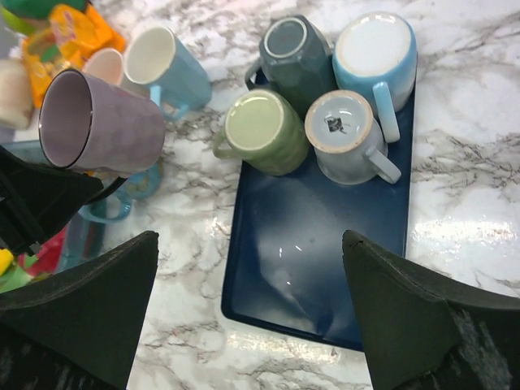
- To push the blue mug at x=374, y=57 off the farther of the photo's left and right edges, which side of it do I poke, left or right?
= right
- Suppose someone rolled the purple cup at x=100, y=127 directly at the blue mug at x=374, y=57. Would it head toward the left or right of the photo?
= right
